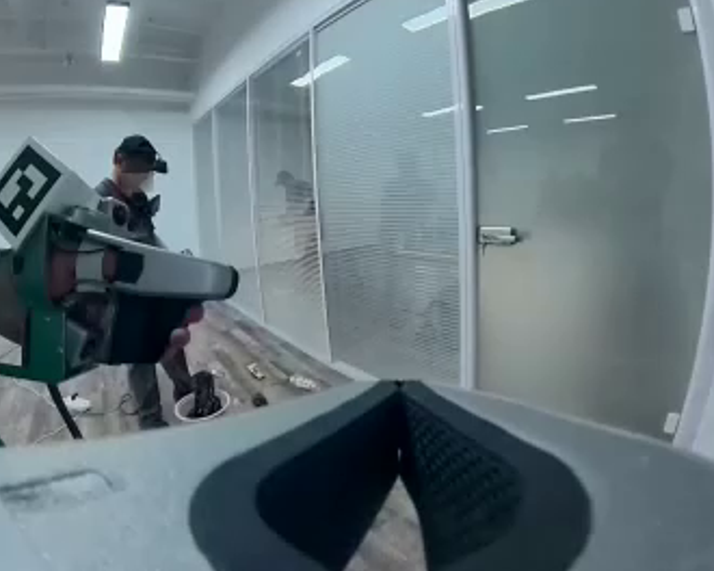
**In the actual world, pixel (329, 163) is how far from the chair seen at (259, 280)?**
No chair in view, so I can't say.

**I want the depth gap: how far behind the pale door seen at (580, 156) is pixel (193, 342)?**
Approximately 2.02 m.

